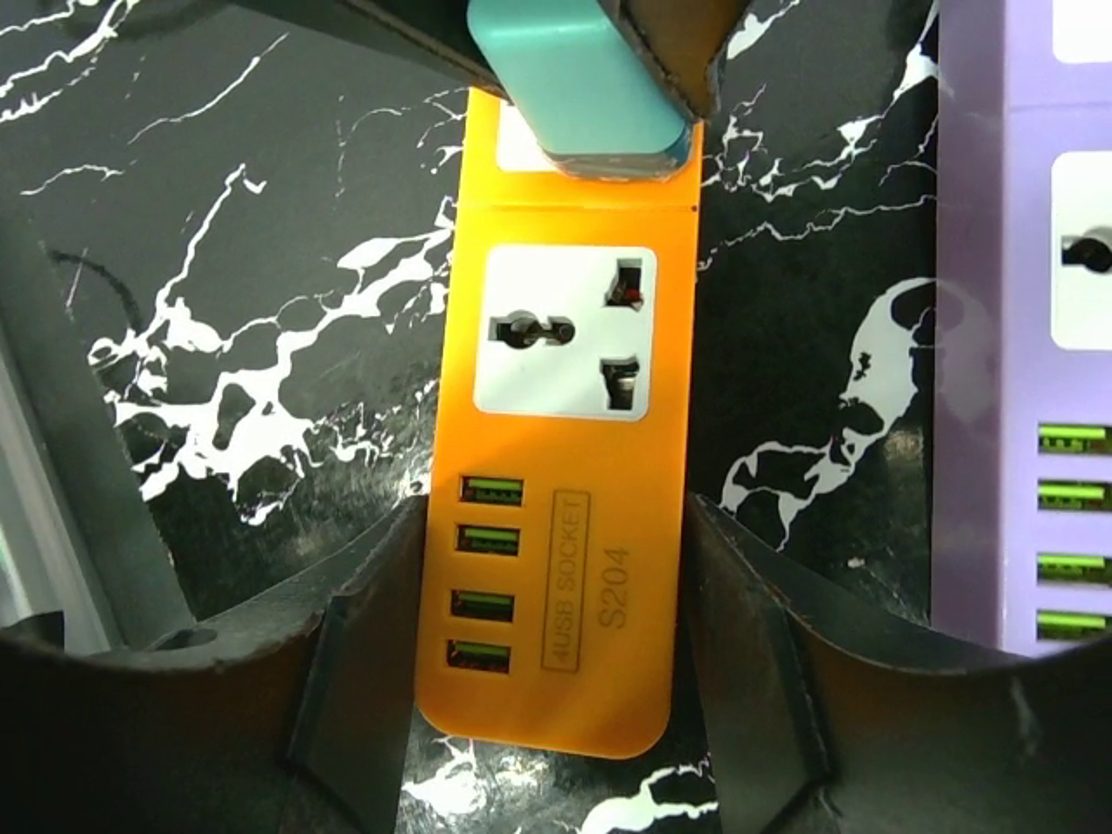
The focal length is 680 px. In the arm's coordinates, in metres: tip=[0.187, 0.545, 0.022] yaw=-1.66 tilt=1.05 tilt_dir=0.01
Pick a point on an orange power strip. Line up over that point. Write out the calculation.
Orange power strip: pixel (546, 642)
Where the gripper would land: (554, 513)
Offset right in the picture ≈ 0.002 m
Offset up in the picture ≈ -0.024 m
Picture right, in the arm's axes = (cos(yaw), sin(yaw)) = (cos(-1.66), sin(-1.66)) = (-0.089, -0.996)
Picture up, in the arm's axes = (-sin(yaw), cos(yaw)) = (0.996, -0.089)
Move = offset right × picture right + offset up × picture up = 0.002 × (-0.089, -0.996) + (-0.024) × (0.996, -0.089) = (-0.024, 0.000) m
Goal = tip + move = (0.187, 0.545) + (-0.024, 0.000) = (0.163, 0.545) m
Length of the move = √((-0.024)² + 0.000²) = 0.024 m
Lined up before moving (within 0.02 m)? 0.024 ≥ 0.02, so no
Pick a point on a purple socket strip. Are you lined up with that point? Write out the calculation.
Purple socket strip: pixel (1025, 79)
Where the gripper would land: (554, 513)
Offset right in the picture ≈ 0.089 m
Offset up in the picture ≈ 0.072 m
Picture right, in the arm's axes = (cos(yaw), sin(yaw)) = (cos(-1.66), sin(-1.66)) = (-0.089, -0.996)
Picture up, in the arm's axes = (-sin(yaw), cos(yaw)) = (0.996, -0.089)
Move = offset right × picture right + offset up × picture up = 0.089 × (-0.089, -0.996) + 0.072 × (0.996, -0.089) = (0.064, -0.095) m
Goal = tip + move = (0.187, 0.545) + (0.064, -0.095) = (0.251, 0.450) m
Length of the move = √(0.064² + (-0.095)²) = 0.115 m
Lined up (within 0.02 m)? 0.115 ≥ 0.02, so no
